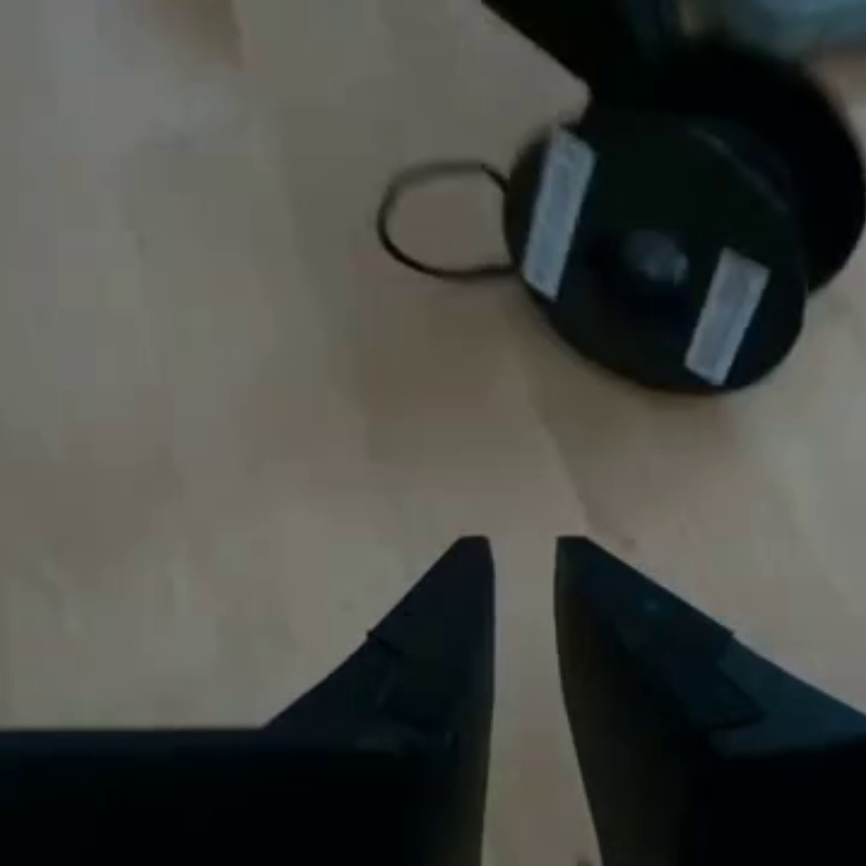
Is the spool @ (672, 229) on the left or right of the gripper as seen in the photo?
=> right
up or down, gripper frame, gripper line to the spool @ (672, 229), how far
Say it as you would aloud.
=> forty millimetres up
